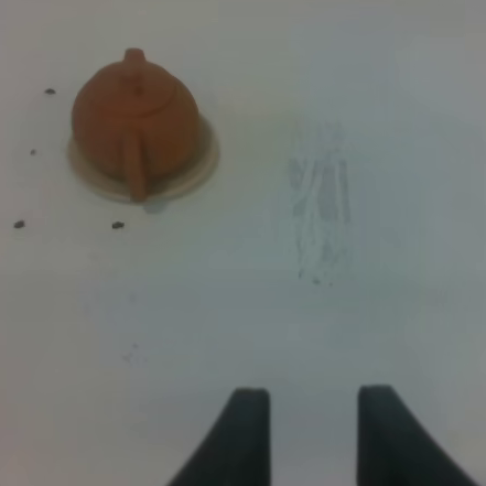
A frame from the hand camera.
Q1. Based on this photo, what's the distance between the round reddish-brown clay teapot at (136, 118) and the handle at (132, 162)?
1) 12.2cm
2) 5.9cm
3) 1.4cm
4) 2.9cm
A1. 4) 2.9cm

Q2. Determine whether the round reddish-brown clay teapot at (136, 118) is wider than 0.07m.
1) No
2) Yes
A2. 2) Yes

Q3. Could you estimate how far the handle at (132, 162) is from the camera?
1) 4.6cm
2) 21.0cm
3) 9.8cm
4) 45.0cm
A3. 4) 45.0cm

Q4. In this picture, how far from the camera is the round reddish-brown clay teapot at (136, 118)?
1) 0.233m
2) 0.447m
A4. 2) 0.447m

